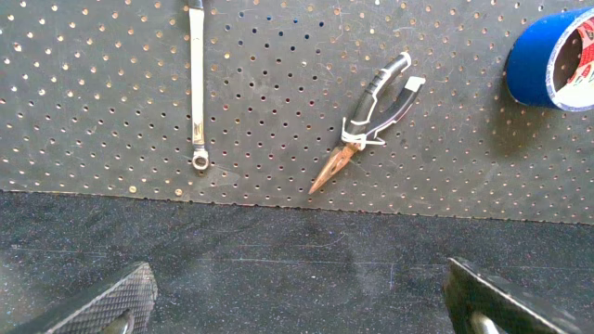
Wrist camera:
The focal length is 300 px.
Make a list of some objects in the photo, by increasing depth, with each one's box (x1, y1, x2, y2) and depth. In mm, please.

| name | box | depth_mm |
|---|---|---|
| blue tape roll | [507, 7, 594, 111] | 291 |
| black perforated pegboard | [0, 0, 594, 222] | 308 |
| needle nose pliers | [309, 52, 425, 194] | 328 |
| metal wrench | [188, 0, 209, 171] | 341 |

